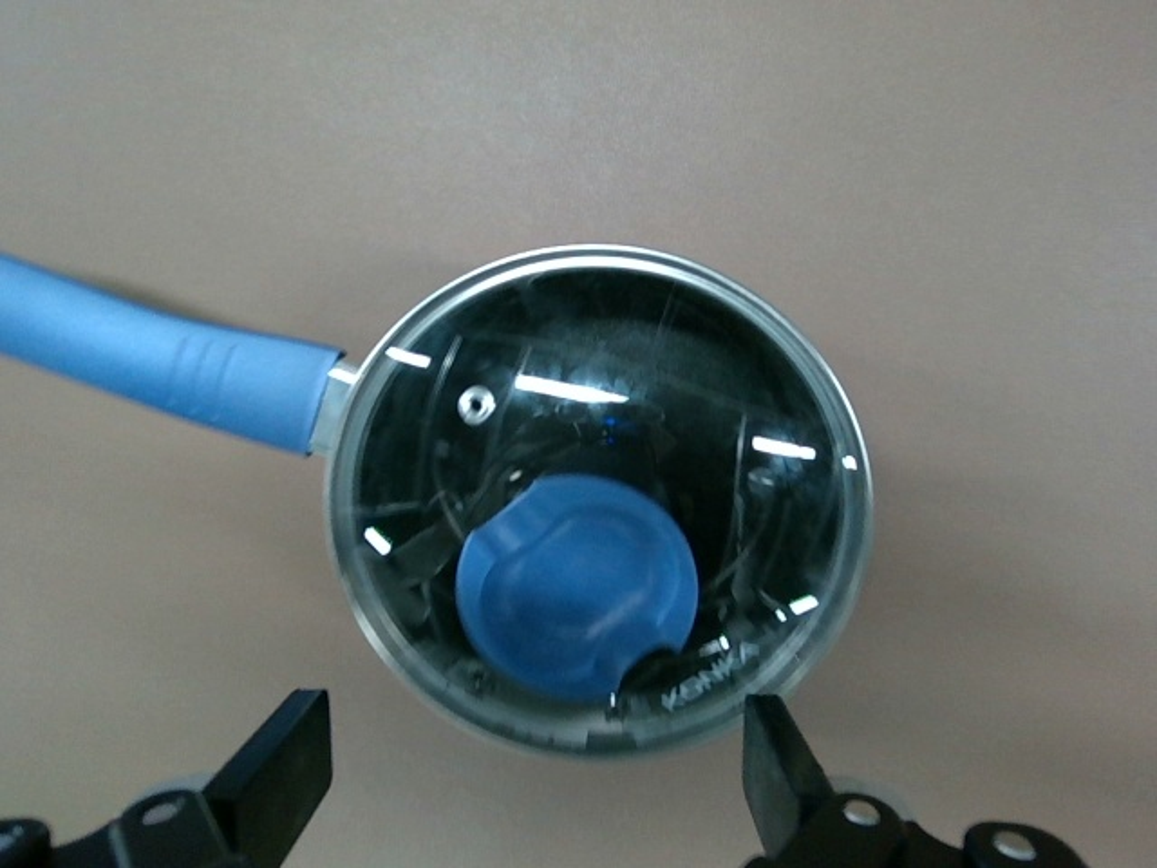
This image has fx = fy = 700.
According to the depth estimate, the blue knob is 17.8 cm from the camera.
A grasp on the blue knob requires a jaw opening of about 6.1 cm.
